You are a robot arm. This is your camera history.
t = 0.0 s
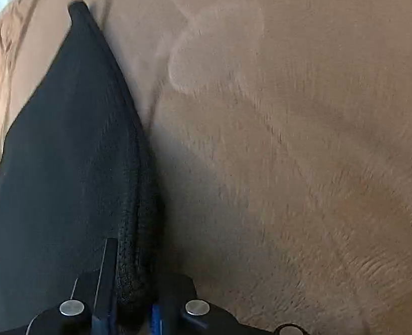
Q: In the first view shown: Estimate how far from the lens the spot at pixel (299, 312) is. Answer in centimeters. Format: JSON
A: {"result_cm": 11.9}
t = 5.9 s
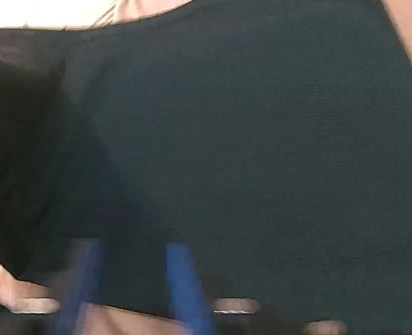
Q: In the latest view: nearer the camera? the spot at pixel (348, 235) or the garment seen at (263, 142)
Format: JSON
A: {"result": "spot at pixel (348, 235)"}
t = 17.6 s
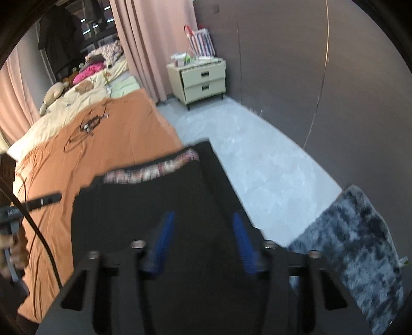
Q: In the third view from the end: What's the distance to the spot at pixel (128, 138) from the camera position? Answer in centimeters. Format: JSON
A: {"result_cm": 18.9}
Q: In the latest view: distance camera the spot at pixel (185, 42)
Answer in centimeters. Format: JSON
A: {"result_cm": 128.8}
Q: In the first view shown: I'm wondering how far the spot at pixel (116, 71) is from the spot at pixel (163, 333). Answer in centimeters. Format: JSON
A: {"result_cm": 20.1}
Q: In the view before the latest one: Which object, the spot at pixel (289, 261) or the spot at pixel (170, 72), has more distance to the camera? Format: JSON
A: {"result": "spot at pixel (170, 72)"}
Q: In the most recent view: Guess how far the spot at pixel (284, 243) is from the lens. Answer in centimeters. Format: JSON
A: {"result_cm": 69.5}
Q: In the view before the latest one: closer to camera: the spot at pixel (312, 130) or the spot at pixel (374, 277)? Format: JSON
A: {"result": "spot at pixel (374, 277)"}
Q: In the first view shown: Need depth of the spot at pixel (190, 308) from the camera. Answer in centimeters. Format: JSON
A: {"result_cm": 8.4}
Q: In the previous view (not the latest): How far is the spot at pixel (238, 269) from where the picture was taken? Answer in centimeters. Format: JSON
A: {"result_cm": 15.8}
